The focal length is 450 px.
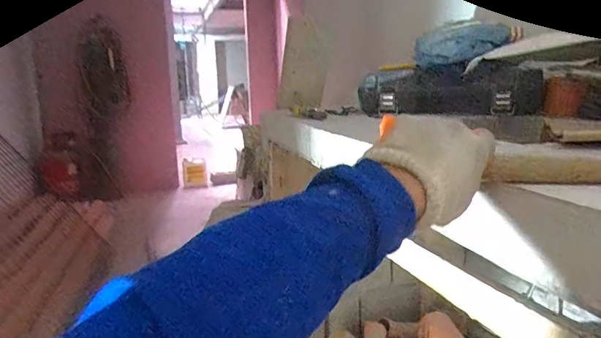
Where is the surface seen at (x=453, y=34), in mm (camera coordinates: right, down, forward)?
(353, -309, 1042)

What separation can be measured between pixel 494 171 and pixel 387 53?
1.925 m

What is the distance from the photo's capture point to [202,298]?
0.238 metres

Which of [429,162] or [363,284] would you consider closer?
[429,162]

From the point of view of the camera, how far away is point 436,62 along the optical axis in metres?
1.069

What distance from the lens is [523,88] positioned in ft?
3.351

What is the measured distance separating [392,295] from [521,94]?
2.687ft

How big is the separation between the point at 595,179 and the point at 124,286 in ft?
1.189

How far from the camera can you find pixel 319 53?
142.4cm

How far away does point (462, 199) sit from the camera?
1.186ft

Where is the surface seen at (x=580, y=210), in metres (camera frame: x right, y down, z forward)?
(0.201, 0.030, 0.324)

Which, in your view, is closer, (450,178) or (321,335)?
(450,178)

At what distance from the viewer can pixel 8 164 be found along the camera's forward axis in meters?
2.212

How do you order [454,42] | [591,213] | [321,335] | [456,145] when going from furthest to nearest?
[321,335], [454,42], [456,145], [591,213]

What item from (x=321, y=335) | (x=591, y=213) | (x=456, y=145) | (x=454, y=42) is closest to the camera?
(x=591, y=213)

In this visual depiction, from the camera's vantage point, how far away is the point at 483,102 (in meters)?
1.054

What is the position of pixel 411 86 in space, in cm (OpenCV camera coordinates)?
(27.7, -20.4, 112.3)

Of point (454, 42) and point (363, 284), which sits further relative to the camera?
point (363, 284)

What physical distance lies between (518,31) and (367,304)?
0.956 metres

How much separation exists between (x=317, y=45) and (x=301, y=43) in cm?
7.6

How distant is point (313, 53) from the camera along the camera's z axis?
1403mm

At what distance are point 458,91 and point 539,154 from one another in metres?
0.729

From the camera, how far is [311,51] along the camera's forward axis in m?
1.394
